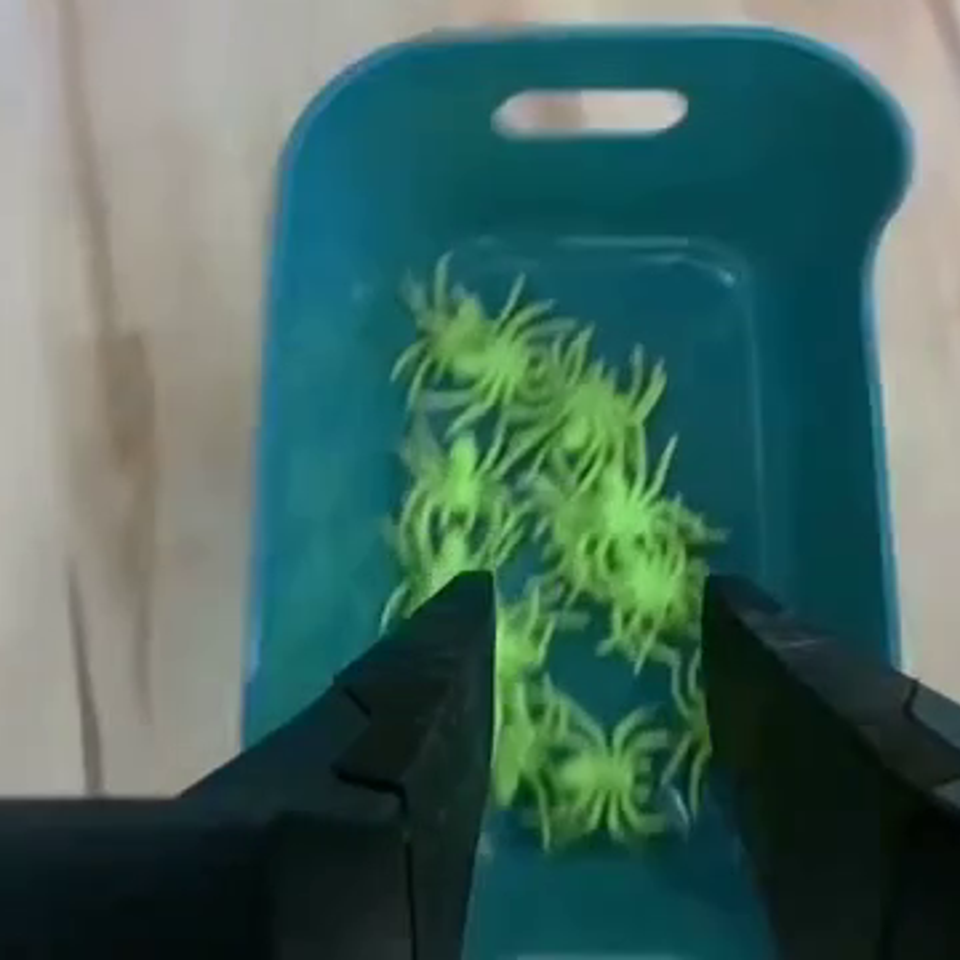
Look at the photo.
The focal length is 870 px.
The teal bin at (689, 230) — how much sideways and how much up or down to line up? Right: 2.3 cm, up: 4.0 cm.
